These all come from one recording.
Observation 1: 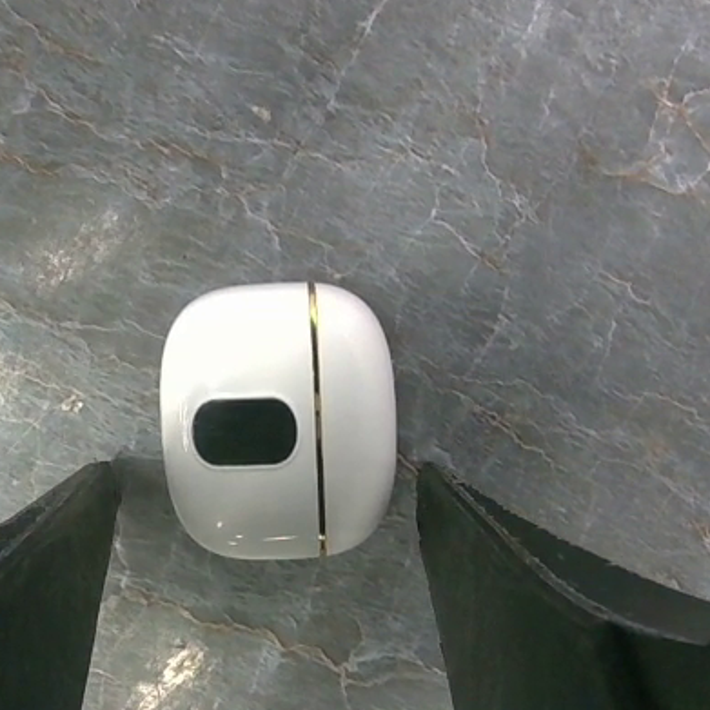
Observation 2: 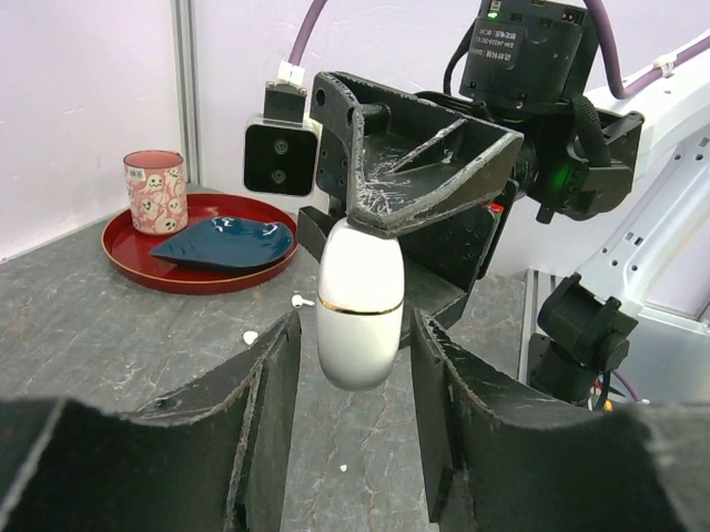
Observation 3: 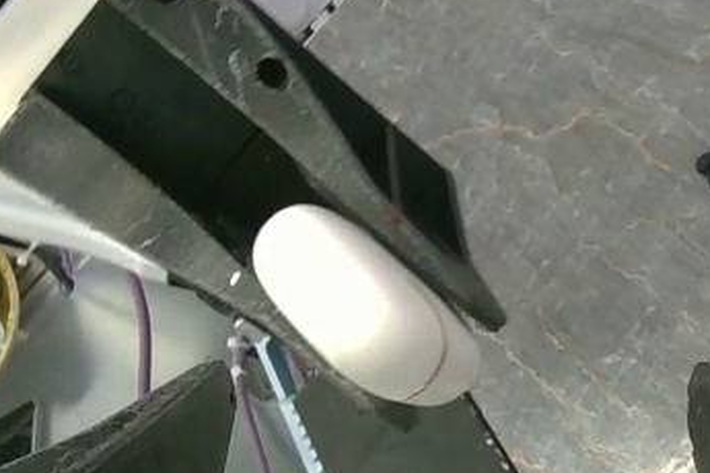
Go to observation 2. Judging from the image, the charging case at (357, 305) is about 0.042 m long.
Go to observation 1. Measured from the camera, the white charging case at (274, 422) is 0.128 m away.
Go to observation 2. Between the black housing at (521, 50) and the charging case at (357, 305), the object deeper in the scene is the black housing.
